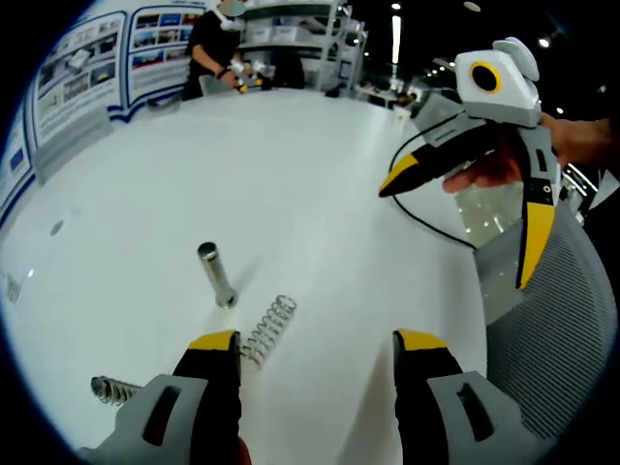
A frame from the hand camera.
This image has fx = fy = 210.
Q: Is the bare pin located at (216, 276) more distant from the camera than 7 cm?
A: yes
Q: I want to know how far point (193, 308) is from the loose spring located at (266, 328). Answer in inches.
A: It comes to 2.3 in.
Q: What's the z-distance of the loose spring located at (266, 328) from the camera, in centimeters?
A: Somewhere near 12.7 cm.
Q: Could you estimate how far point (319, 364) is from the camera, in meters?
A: Close to 0.115 m.
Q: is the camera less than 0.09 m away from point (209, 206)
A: no
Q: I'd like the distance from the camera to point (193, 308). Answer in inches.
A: Looks like 5.0 in.
